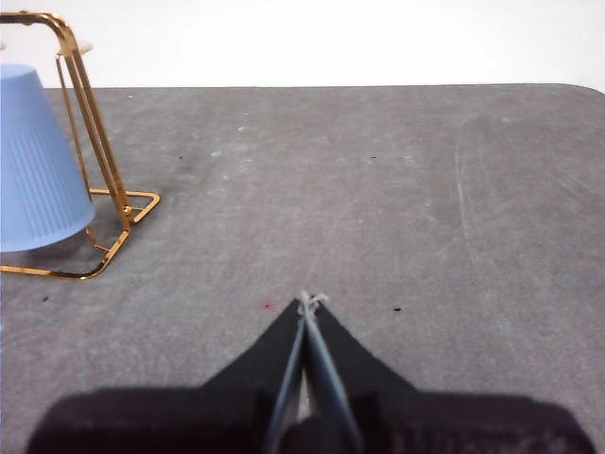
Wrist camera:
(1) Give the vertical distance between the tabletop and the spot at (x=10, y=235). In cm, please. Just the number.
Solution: 5.4
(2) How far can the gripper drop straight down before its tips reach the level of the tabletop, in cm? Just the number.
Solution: 11.5
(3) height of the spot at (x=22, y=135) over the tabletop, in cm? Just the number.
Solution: 11.2
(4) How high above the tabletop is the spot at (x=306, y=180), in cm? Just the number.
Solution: 0.0
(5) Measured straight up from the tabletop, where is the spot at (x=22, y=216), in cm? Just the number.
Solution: 6.5
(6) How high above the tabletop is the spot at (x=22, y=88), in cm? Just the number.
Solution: 13.7
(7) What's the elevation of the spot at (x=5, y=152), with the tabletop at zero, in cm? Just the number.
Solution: 10.6
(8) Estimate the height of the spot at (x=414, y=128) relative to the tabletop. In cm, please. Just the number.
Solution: 0.0
